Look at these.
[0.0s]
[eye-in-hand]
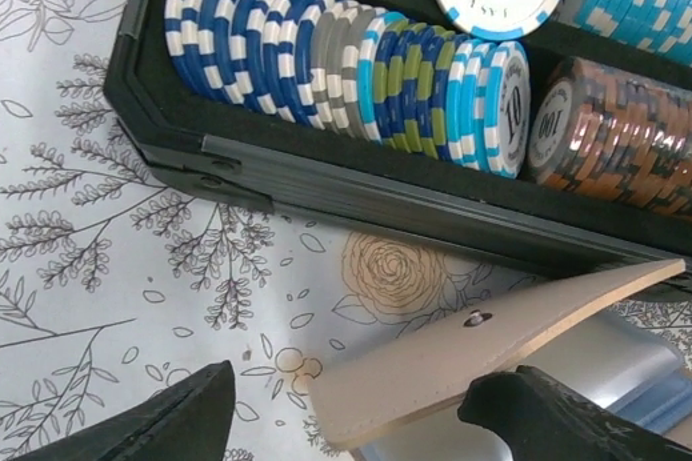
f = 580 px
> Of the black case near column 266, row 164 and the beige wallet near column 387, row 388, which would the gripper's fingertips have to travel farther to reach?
the black case
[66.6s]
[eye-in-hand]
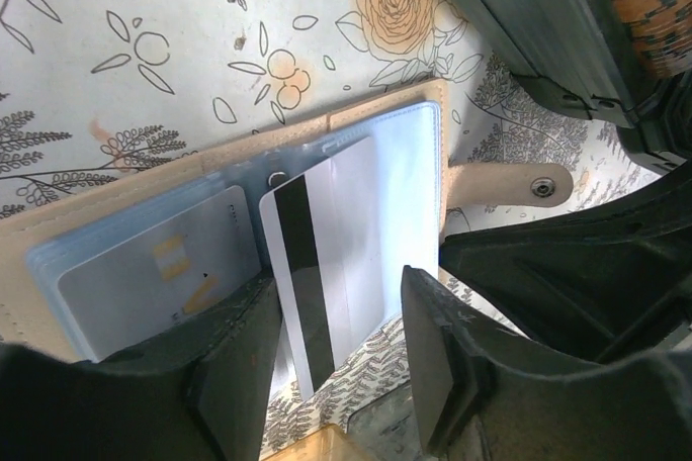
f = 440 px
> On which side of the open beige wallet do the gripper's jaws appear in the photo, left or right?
right
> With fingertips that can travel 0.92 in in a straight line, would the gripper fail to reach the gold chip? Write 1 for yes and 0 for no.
1
